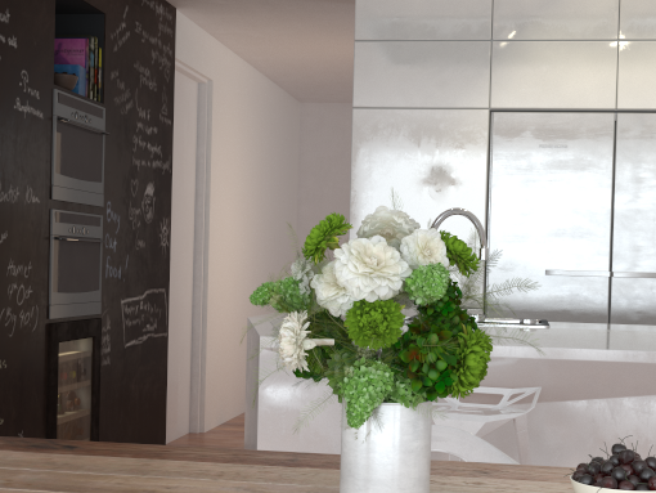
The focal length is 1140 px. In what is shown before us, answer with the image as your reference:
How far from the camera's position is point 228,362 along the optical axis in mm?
7805

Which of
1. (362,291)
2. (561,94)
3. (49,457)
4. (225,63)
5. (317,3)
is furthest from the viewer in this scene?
(225,63)

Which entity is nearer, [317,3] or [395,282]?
[395,282]

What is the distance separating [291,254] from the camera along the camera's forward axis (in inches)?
387

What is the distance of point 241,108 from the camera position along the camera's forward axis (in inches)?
315

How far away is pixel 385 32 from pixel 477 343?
387 centimetres

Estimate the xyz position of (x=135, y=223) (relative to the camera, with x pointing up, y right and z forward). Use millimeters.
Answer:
(117, -984, 5866)

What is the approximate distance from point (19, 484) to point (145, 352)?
431 centimetres

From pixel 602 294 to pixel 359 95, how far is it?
4.72ft

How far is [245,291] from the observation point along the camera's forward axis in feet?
27.0

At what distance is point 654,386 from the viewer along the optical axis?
327 centimetres

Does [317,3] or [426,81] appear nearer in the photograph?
[426,81]

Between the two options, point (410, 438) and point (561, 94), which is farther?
point (561, 94)

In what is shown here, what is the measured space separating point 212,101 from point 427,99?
2.35 metres

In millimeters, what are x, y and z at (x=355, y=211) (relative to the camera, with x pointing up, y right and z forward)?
(161, 129, 5320)

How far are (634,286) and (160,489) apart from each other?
3726mm

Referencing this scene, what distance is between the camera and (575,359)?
3.26m

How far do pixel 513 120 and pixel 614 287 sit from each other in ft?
2.90

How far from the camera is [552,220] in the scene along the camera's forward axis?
17.0ft

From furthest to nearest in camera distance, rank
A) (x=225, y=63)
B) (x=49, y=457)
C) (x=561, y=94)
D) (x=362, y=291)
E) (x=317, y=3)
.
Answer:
(x=225, y=63) → (x=317, y=3) → (x=561, y=94) → (x=49, y=457) → (x=362, y=291)

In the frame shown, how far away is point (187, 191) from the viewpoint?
708 centimetres

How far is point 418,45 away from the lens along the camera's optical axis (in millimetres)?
5287

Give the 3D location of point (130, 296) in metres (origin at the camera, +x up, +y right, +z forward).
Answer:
(-0.26, -1.00, 5.81)
